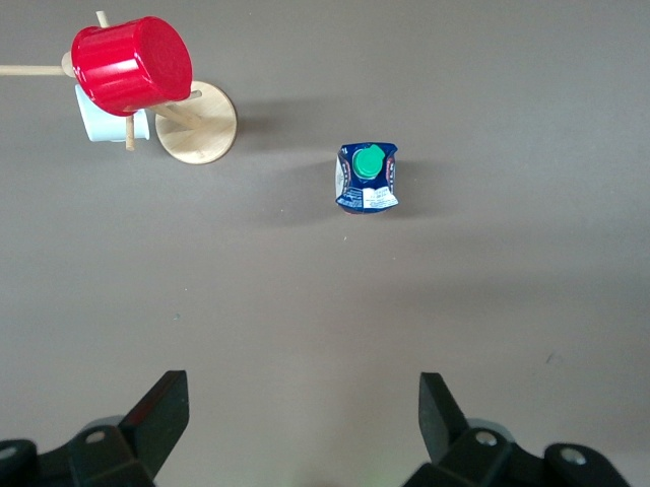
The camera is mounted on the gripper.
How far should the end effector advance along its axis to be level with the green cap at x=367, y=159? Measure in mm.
261mm.
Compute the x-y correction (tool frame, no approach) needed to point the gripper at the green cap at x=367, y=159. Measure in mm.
Right 51mm, up 132mm.
